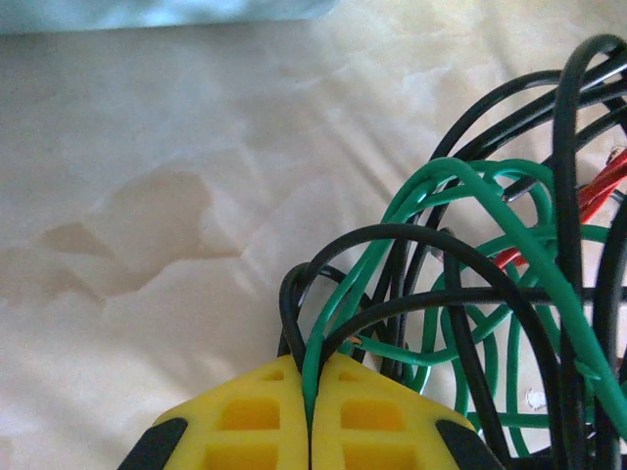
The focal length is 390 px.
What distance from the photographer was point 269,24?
0.370ft

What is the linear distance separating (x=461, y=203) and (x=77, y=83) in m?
0.114

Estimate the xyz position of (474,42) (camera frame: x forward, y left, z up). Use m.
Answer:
(0.134, -0.059, 0.069)

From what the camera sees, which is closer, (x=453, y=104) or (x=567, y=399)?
(x=567, y=399)

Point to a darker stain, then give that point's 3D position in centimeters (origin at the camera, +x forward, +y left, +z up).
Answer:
(127, 230), at (9.5, 4.4, 0.2)

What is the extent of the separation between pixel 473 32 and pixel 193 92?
3.93 inches

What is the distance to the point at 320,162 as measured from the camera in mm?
112

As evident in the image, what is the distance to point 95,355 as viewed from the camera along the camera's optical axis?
89 millimetres

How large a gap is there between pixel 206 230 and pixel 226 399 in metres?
0.044

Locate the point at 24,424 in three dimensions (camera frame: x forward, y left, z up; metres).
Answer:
(0.084, 0.062, -0.041)

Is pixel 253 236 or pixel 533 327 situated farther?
pixel 253 236

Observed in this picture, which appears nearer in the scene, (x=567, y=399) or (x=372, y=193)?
(x=567, y=399)

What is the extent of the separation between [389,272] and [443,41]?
0.278 ft

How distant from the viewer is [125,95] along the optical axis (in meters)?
0.099

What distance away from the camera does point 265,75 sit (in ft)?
0.362

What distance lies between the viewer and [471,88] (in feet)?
0.429

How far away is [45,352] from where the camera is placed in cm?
8.7

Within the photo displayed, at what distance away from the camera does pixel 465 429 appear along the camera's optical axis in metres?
0.062
